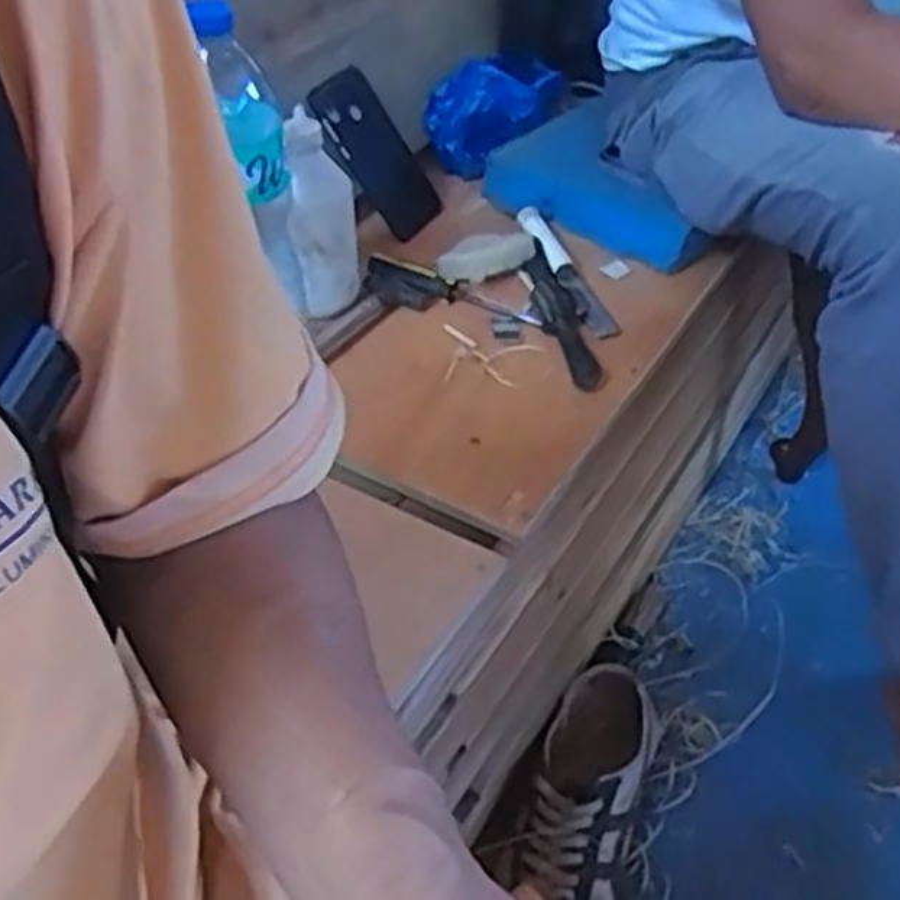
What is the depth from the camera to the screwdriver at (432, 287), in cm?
86.2
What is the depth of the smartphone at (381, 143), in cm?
92.6
